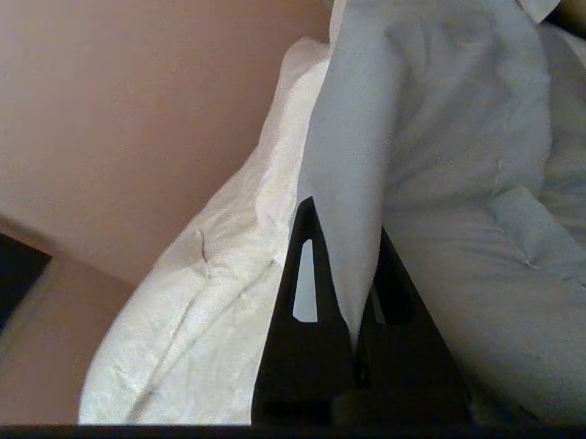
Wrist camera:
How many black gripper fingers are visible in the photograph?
There are two black gripper fingers visible.

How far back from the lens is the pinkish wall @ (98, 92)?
Around 206 cm.

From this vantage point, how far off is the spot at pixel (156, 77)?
Around 203 cm.

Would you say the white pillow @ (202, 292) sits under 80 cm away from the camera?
Nope.

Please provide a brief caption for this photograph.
Robot gripper with soft fabrics indoors

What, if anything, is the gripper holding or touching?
The gripper is holding a fold of bluish-grey fabric.

